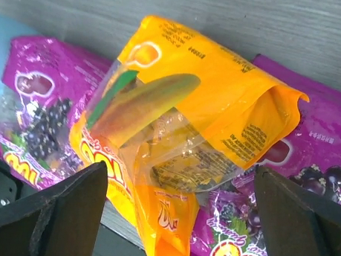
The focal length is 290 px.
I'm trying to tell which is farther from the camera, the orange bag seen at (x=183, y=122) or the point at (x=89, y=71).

Seen from the camera, of the orange bag seen at (x=183, y=122) and the point at (x=89, y=71) the further one is the point at (x=89, y=71).

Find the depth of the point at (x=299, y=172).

The z-distance from the camera to the point at (x=299, y=172) is 19.7 centimetres.

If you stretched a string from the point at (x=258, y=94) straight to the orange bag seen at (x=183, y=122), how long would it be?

The direct distance between the point at (x=258, y=94) and the orange bag seen at (x=183, y=122) works out to 4.5 centimetres.

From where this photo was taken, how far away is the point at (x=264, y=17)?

From the lens, the point at (x=264, y=17) is about 24.7 centimetres away.

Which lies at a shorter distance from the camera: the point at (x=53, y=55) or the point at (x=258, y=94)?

Of the point at (x=53, y=55) and the point at (x=258, y=94), nearest the camera position is the point at (x=258, y=94).

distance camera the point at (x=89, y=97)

The depth of the point at (x=89, y=97) is 25.3 centimetres.

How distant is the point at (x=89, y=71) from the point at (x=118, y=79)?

The real-world distance between the point at (x=118, y=79) and the point at (x=89, y=71) is approximately 6.5 centimetres.

